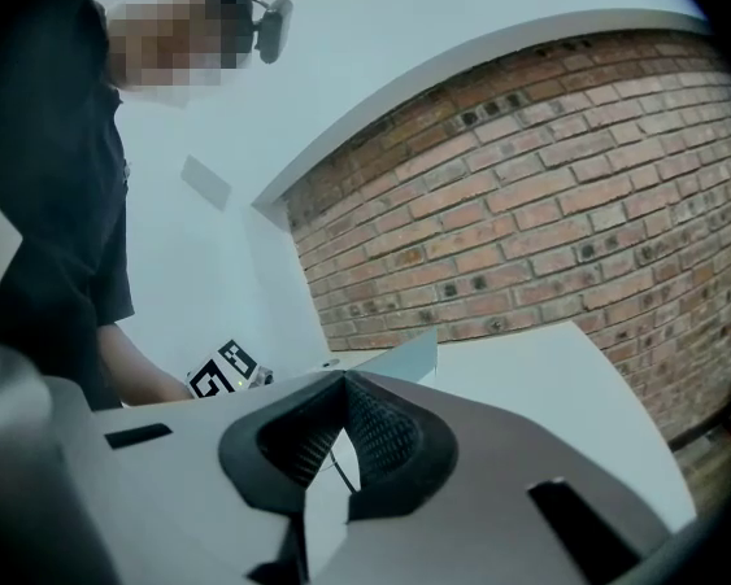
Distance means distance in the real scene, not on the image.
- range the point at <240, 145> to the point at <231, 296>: 617 mm
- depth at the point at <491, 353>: 417 mm
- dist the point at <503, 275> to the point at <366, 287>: 394 mm
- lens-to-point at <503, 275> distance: 441 mm
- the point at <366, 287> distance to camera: 641 mm
